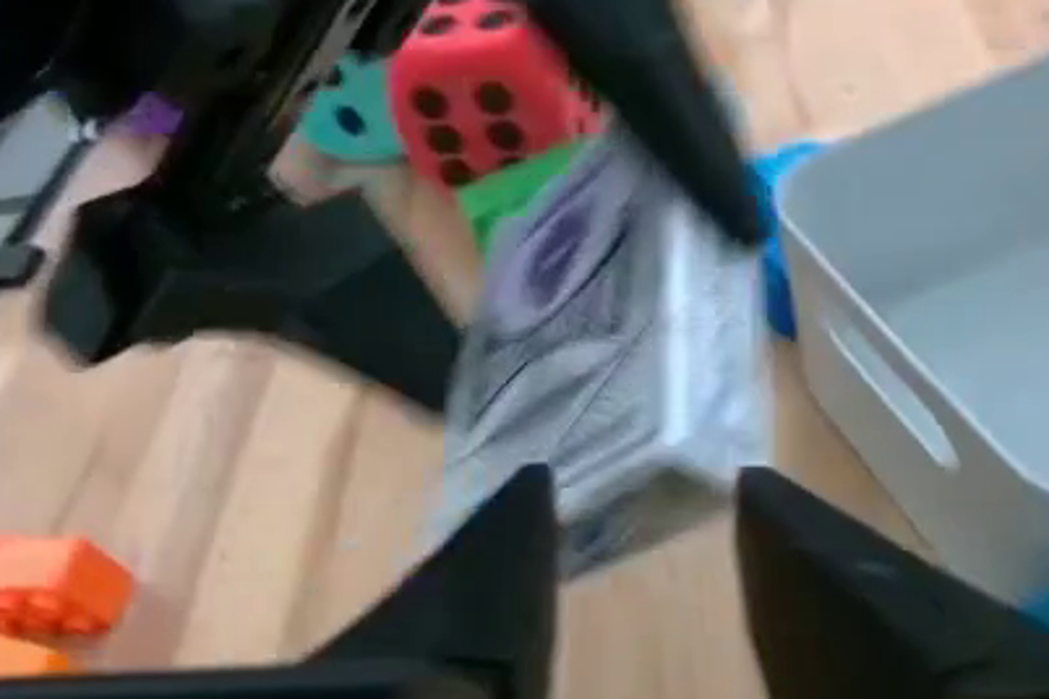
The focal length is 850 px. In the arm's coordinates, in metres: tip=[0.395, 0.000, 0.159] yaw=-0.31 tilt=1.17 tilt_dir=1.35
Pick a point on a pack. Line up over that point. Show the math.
Pack: at (606, 376)
Where the gripper would land: (662, 520)
Error right in the picture ≈ -0.006 m
Error up in the picture ≈ 0.023 m
Picture right, in the arm's axes = (cos(yaw), sin(yaw)) = (cos(-0.31), sin(-0.31)) = (0.952, -0.305)
Picture up, in the arm's axes = (-sin(yaw), cos(yaw)) = (0.305, 0.952)
Move = error right · picture right + error up · picture up = -0.006 · (0.952, -0.305) + 0.023 · (0.305, 0.952) = (0.001, 0.024) m
New position = tip + move = (0.395, 0.000) + (0.001, 0.024) = (0.396, 0.024) m
Length of the move = √(0.001² + 0.024²) = 0.024 m
Lined up to begin with (within 0.02 m)? 0.024 ≥ 0.02, so no
